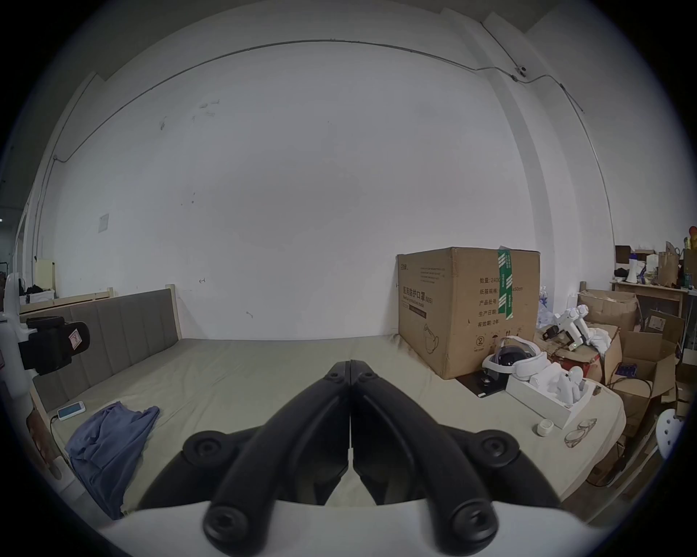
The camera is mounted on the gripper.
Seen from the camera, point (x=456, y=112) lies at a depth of 124cm.
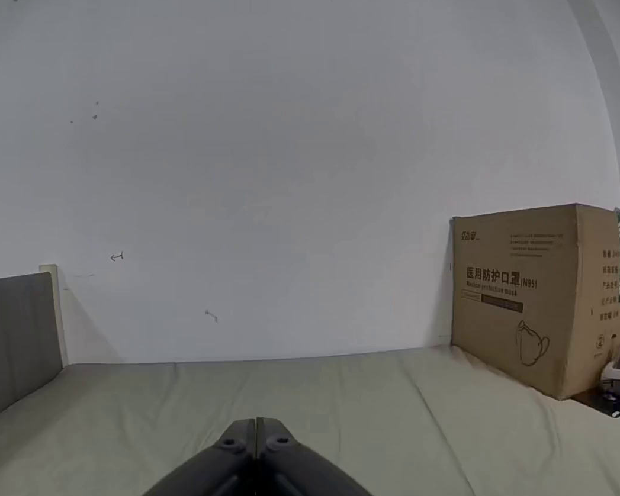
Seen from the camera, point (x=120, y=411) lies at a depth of 66cm.
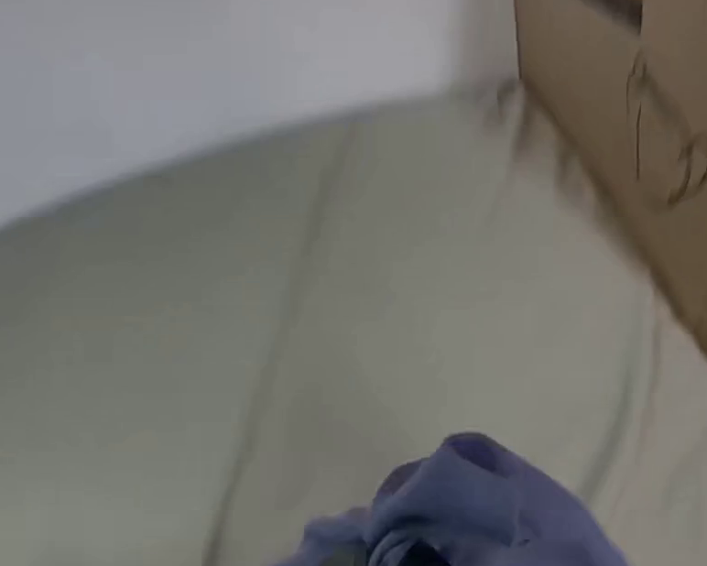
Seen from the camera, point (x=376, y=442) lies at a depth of 37cm.
